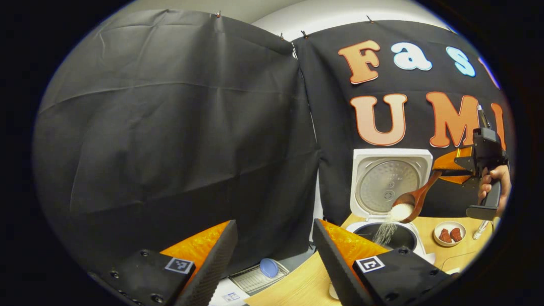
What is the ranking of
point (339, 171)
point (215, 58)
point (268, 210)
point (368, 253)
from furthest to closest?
point (339, 171)
point (268, 210)
point (215, 58)
point (368, 253)

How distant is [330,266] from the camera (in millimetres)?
80

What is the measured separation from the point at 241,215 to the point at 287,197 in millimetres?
334

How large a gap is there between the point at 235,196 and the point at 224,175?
0.381 ft

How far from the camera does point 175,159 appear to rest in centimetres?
44.9

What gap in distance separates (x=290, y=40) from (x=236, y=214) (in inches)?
60.99

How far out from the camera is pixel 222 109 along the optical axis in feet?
1.916

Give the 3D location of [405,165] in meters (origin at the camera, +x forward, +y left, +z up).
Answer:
(0.327, -0.363, -0.035)

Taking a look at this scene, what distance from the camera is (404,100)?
1.926 ft

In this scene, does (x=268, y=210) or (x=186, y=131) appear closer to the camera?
(x=186, y=131)

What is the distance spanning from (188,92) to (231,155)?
0.316 metres

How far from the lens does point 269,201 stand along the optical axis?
0.811m

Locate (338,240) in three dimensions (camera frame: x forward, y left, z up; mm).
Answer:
(99, -51, -75)

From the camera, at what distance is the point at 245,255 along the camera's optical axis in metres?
0.766

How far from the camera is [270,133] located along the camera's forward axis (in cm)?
77.9

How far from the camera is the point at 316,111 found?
1.044m

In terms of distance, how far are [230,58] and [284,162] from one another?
66.9cm

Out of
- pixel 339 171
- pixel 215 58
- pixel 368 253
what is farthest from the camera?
pixel 339 171

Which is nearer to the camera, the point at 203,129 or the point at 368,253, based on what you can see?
the point at 368,253

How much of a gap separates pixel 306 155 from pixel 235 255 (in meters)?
0.804

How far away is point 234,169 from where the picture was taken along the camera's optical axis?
61.6 cm

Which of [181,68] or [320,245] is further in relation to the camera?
[181,68]

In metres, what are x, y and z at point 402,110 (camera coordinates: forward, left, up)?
(0.609, -0.684, 0.260)
